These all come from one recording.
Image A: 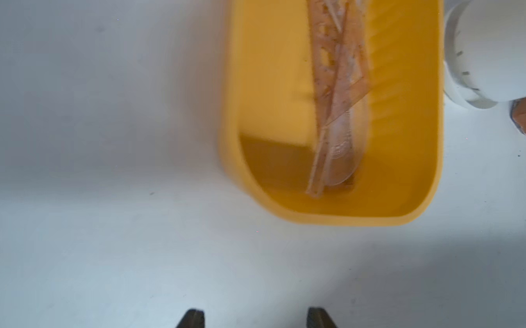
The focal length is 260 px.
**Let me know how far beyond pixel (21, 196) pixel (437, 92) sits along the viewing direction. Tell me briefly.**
5.0 cm farther.

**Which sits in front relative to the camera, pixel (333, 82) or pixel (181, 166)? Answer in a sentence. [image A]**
Pixel (181, 166) is closest.

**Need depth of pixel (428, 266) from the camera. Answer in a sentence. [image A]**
The depth is 28.0 cm.

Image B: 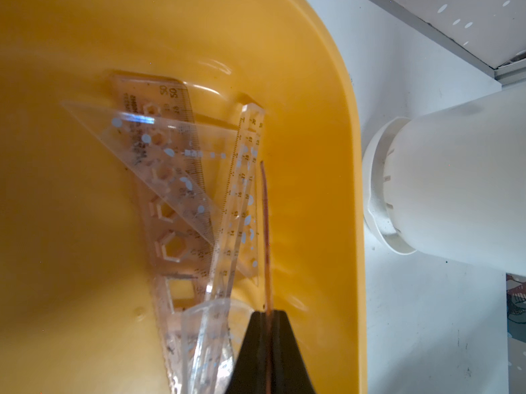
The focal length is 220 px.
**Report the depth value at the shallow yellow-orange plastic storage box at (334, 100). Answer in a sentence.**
That's 9.5 cm.

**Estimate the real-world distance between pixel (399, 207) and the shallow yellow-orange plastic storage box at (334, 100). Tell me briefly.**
Roughly 11.2 cm.

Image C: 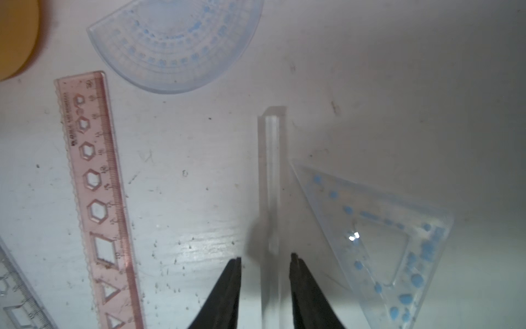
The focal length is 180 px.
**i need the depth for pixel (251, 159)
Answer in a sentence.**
I'd say 10.5 cm.

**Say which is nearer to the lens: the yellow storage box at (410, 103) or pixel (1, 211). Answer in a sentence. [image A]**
Pixel (1, 211) is closest.

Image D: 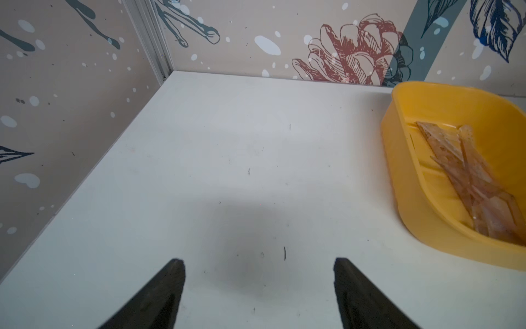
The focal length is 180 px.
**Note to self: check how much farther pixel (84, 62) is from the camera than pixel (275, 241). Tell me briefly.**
Close to 8.1 cm.

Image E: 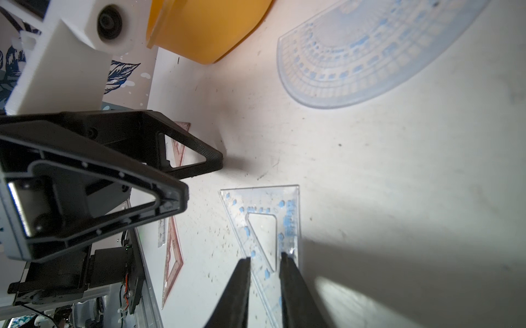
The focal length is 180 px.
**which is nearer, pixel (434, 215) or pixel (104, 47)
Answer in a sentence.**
The nearer one is pixel (434, 215).

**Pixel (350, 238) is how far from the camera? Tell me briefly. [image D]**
22.2 cm or so.

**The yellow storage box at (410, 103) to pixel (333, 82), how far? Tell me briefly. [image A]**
6.3 cm or so.

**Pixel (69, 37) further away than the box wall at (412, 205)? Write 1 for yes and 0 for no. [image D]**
1

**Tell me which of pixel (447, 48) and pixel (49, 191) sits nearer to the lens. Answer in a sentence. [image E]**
It's pixel (447, 48).

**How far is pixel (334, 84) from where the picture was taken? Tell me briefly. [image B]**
Looks like 9.3 cm.

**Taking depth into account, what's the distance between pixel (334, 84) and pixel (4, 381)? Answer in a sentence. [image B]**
That's roughly 16.8 cm.

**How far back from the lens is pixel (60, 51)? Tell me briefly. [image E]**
Approximately 10.1 cm.

